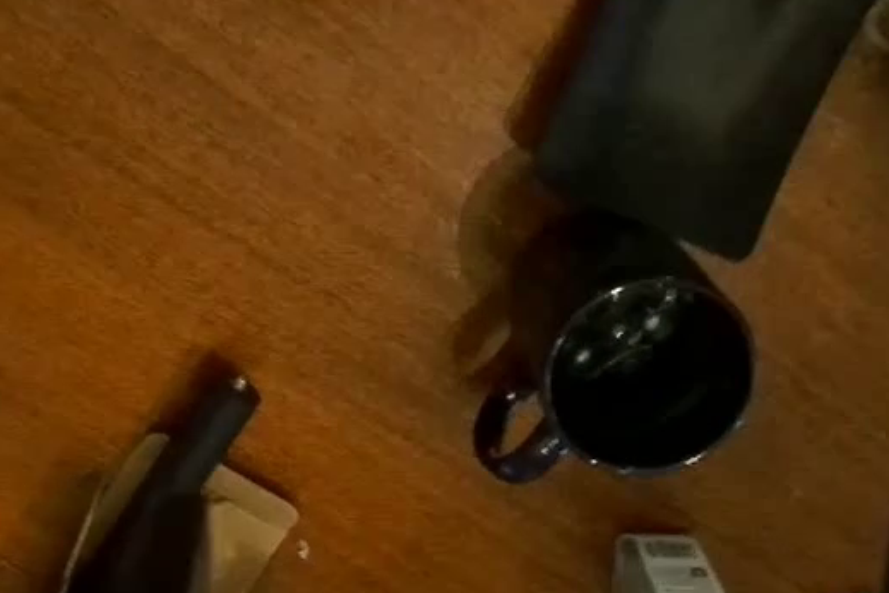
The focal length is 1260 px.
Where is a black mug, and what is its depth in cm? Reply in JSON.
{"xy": [627, 353], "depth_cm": 52.6}
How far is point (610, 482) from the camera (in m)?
0.603
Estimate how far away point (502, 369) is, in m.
0.579
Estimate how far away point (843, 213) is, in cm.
54.3
